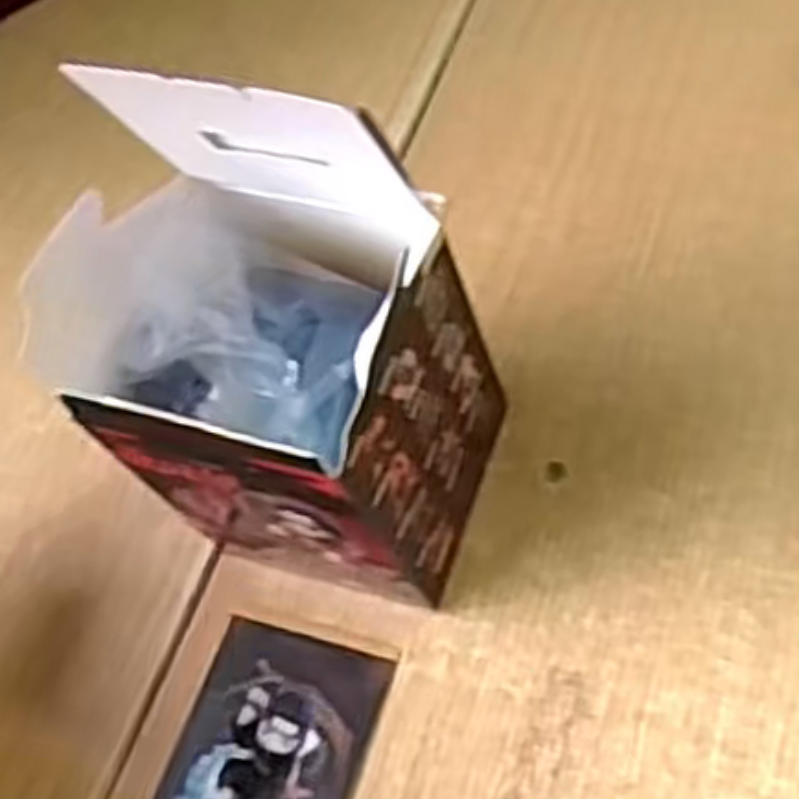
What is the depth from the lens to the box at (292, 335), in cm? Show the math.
Edges: (265, 88), (265, 564)
Actual size parallel to the image plane ~ 13.5 cm
Size in pixels = 564 - 88 = 476 px
Focal length ~ 1240 px
Depth = focal length * actual size / size in pixels = 1240 * 13.5 / 476 = 35.2 cm
